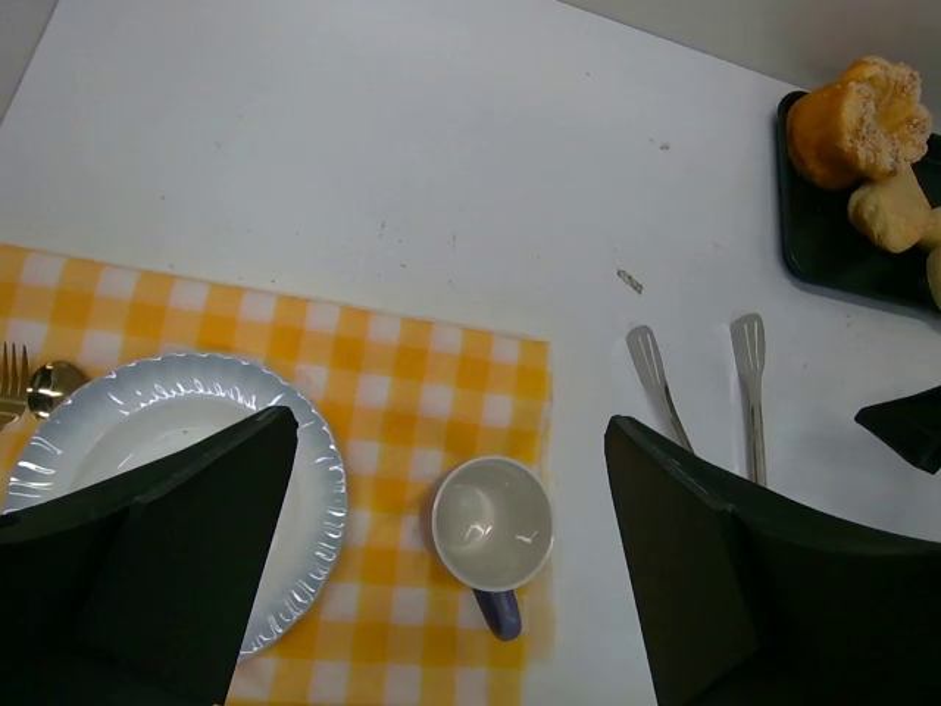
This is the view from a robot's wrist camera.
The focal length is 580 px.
Relative to the end effector, the white plate near (152, 408) falls on the left.
From the fingertips, the distance to the small white cup near (488, 511) comes to 290 millimetres.
Projected onto the approach axis, the distance from the fingertips to the white plate near (152, 408) comes to 141 millimetres.
